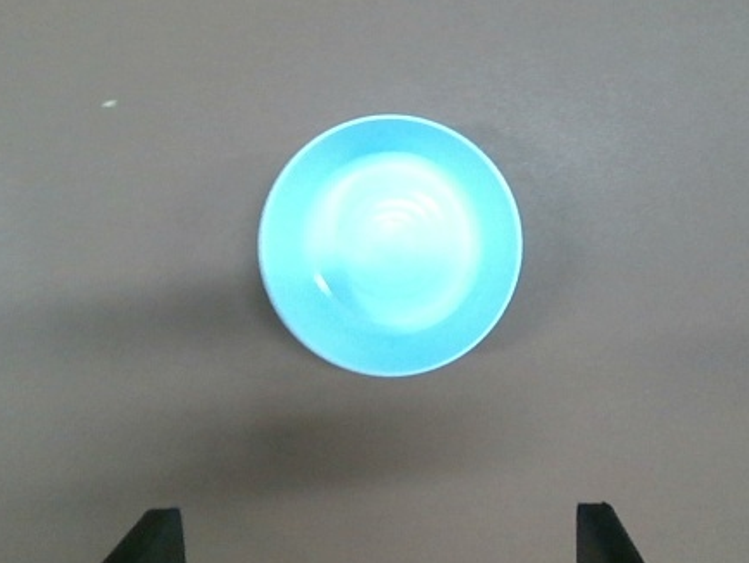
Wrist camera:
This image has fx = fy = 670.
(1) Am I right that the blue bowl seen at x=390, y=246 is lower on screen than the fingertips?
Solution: No.
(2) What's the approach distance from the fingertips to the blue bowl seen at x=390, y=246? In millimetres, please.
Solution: Roughly 191 mm ahead of the tips.
